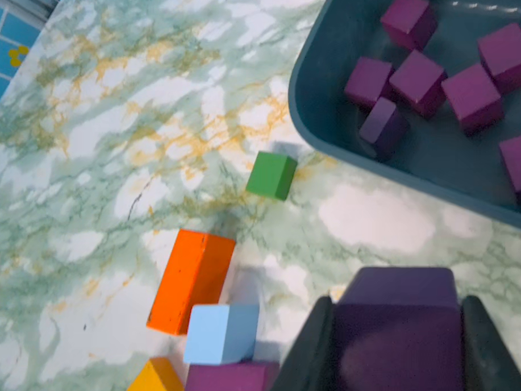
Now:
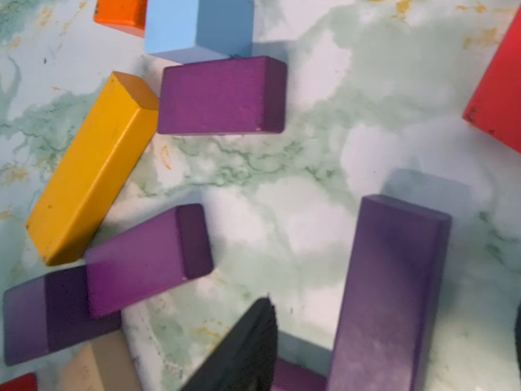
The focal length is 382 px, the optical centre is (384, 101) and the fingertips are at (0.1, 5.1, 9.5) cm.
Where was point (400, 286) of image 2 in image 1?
out of view
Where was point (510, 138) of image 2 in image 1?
out of view
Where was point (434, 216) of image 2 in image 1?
out of view
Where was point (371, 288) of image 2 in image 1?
out of view
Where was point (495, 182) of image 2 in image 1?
out of view
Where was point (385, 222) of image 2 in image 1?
out of view
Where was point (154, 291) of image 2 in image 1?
out of view
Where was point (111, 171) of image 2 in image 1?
out of view
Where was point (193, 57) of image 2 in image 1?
[216, 364]
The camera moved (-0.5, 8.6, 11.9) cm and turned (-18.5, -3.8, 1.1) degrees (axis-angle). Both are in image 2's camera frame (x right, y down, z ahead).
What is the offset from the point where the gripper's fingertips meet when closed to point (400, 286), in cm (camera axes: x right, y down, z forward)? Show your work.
Same point in image 1: out of view, so can't triangulate
Depth by eye ≈ 11.8 cm
Right of the camera ≈ 0.5 cm
Down from the camera ≈ 5.4 cm
Offset = (right, down, depth) - fingertips = (0.5, 5.4, 11.8) - (0.1, 5.1, 9.5) = (0.4, 0.3, 2.3) cm
Would the fingertips close on that exact spot? no
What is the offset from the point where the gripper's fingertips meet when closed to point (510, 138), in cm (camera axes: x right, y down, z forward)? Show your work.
Same point in image 1: out of view, so can't triangulate
Depth by eye ≈ 11.5 cm
Right of the camera = (x - centre x) · depth / focal length = (510 - 384) · 11.5 / 382 = 3.8 cm
Down from the camera = (y - centre y) · depth / focal length = (138 - 101) · 11.5 / 382 = 1.1 cm
Offset = (right, down, depth) - fingertips = (3.8, 1.1, 11.5) - (0.1, 5.1, 9.5) = (3.7, -4.0, 2.0) cm
Would the fingertips close on that exact spot? no
